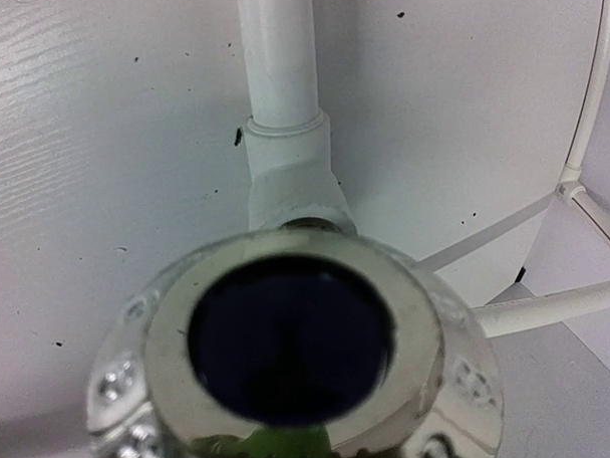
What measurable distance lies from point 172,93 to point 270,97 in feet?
0.13

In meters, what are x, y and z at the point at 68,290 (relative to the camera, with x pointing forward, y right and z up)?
(0.139, -0.115, -0.030)

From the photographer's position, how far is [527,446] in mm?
314

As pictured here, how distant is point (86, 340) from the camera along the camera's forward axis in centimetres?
16.1

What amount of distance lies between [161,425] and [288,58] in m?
0.11

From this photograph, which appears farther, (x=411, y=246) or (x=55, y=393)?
(x=411, y=246)

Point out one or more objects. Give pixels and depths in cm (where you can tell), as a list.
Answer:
- white elbow fitting (289, 181): 11.7 cm
- blue faucet (292, 336)

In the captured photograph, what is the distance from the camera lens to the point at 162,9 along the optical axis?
0.10 metres

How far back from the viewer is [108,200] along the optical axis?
128 millimetres

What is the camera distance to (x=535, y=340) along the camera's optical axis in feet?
1.42

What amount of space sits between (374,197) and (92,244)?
0.15 metres

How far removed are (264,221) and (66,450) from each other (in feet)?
0.96

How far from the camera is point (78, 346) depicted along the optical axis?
0.16m

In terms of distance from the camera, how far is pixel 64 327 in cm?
14.9

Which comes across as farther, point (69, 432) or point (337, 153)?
point (69, 432)

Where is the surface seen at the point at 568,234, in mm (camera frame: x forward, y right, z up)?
(397, 378, -8)

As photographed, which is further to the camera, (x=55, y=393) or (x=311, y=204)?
(x=55, y=393)

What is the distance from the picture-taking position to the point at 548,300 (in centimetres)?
22.3
